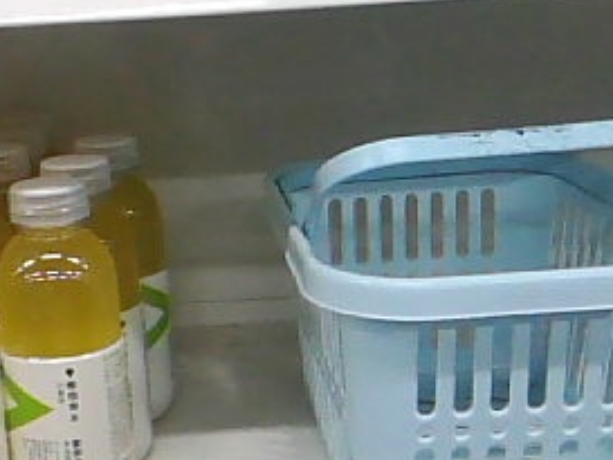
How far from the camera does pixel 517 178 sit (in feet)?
2.42

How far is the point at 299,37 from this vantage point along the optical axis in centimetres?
85.3

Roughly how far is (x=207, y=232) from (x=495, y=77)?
0.812 feet

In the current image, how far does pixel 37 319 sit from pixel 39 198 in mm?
60

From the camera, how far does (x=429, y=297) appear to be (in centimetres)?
48.0

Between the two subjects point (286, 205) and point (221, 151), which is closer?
point (286, 205)

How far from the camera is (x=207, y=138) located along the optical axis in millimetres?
863

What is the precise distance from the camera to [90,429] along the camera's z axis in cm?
54.8

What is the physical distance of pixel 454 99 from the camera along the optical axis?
88.1 centimetres

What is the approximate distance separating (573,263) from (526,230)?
0.06 meters

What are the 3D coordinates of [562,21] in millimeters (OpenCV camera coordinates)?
(187, -154, 874)

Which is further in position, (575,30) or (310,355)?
(575,30)

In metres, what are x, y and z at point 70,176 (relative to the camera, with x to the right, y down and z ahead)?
(-0.121, -0.028, 0.563)

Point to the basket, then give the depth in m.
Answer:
(528, 416), 0.519 m

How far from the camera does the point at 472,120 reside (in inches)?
34.73

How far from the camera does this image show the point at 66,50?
83.2 centimetres

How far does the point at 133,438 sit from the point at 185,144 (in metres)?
0.33
